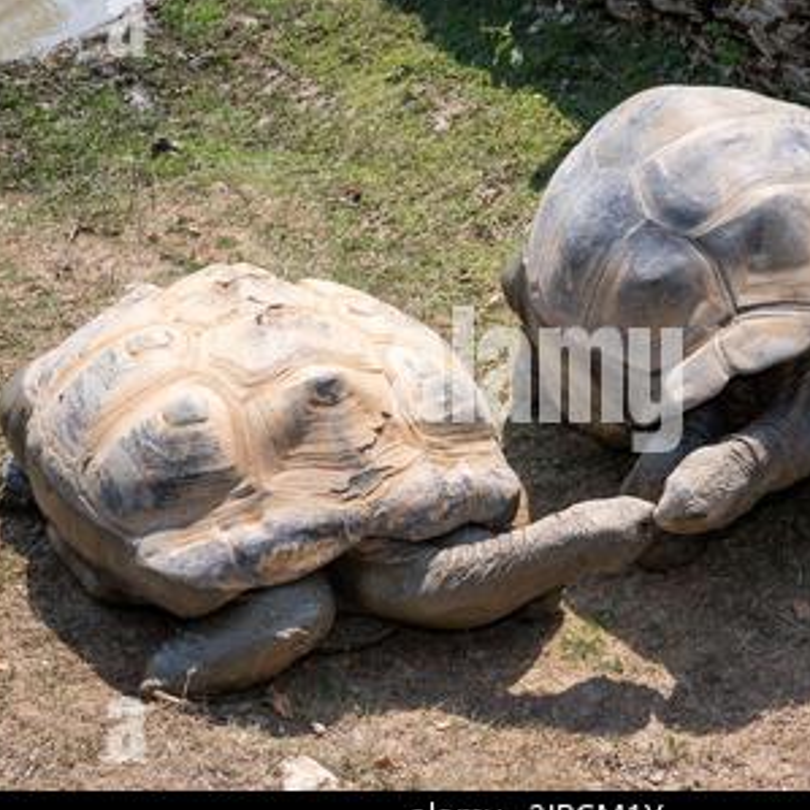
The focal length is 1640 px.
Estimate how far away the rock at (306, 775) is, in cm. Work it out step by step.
Edge pixels: (279, 780), (338, 778)
Physical span ≈ 16.5 cm
Span in the image = sqrt((338 - 279)^2 + (780 - 778)^2) = 59 px
Distance from the camera = focal length * physical span / span in the image = 1640 * 16.5 / 59 = 458.6 cm
